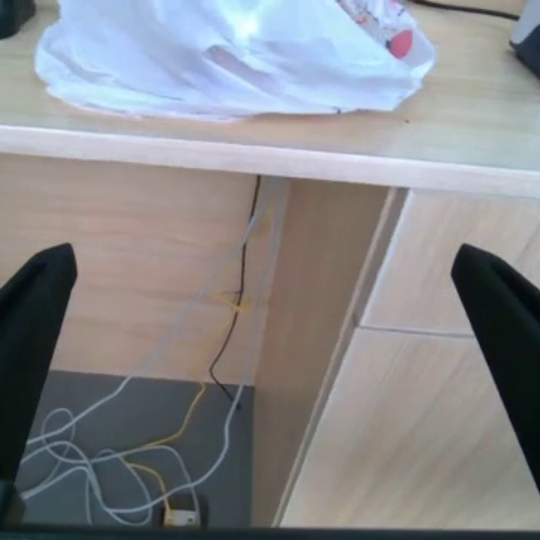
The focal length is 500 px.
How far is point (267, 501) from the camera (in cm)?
79.1
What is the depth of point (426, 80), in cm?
37.7
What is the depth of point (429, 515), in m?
0.624
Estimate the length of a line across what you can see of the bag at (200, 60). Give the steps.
Real span ≈ 26.7 cm
Edge pixels: (36, 60), (434, 60)
Span in pixels = 434 - 36 = 398 px
